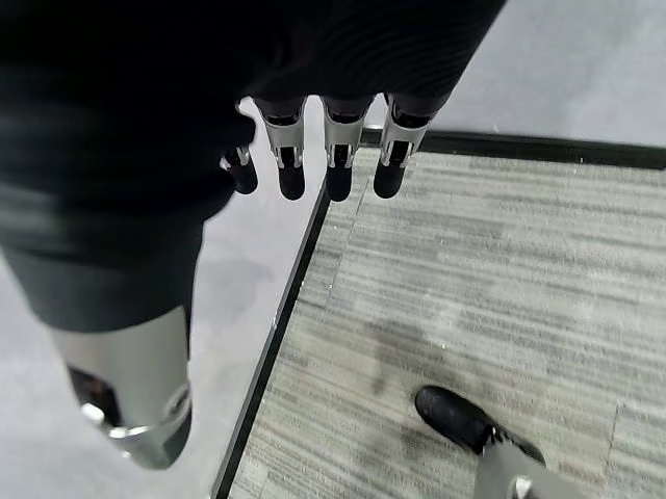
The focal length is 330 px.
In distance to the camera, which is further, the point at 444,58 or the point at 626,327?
the point at 626,327

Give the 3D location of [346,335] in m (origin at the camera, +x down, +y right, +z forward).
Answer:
(0.137, 0.058, 0.636)

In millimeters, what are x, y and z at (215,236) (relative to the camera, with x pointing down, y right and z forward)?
(-39, -138, 453)

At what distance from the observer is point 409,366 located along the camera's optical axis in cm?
58.6

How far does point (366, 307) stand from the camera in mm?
639

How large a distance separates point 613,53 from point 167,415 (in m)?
0.615

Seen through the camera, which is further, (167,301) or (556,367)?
(556,367)

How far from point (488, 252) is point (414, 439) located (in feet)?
1.149

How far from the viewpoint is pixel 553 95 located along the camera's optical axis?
0.498 meters

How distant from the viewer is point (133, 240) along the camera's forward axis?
1.97 inches

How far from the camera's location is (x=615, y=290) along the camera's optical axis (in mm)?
518

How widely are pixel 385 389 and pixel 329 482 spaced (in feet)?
0.615

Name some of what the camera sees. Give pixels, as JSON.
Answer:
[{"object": "grey striped floor", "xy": [501, 281]}]

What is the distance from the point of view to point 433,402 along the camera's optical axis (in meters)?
0.528

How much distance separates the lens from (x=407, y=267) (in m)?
0.635

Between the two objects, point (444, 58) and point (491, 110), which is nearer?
point (444, 58)

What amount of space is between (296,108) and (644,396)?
0.644 metres

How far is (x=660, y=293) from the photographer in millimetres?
496
